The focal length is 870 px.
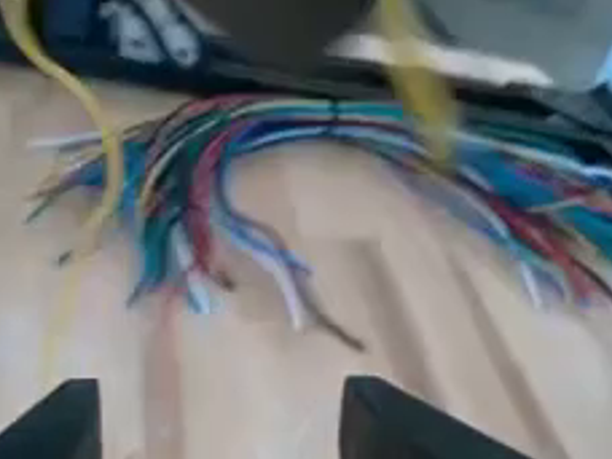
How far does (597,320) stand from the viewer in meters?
0.451

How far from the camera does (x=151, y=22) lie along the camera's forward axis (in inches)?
20.42

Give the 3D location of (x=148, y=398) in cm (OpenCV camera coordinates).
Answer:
(-5.8, 6.2, 31.3)

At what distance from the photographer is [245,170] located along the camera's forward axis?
18.84 inches

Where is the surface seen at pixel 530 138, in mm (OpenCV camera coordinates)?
(134, -56, 578)

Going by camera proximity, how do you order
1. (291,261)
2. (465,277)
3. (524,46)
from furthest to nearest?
(524,46), (465,277), (291,261)

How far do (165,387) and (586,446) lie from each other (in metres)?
0.171

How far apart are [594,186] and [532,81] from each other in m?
0.170

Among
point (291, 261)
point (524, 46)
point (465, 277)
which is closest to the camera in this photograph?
point (291, 261)

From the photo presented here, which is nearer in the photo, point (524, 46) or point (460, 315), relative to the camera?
point (460, 315)

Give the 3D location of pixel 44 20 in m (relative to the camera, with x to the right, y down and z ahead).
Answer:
(-0.155, -0.124, 0.504)

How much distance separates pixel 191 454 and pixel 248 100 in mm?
260

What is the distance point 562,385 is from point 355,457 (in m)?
0.317

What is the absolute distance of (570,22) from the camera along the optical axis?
3726 millimetres

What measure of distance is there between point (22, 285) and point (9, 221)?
4.7 centimetres

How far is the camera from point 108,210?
1.327ft

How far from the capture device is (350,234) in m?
0.453

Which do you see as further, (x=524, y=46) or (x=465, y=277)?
(x=524, y=46)

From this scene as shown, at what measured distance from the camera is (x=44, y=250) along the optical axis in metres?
0.366

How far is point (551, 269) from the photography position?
1.562ft

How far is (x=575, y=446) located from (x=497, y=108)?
0.301 metres

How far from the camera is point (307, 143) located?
0.528m

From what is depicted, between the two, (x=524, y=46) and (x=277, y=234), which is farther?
(x=524, y=46)
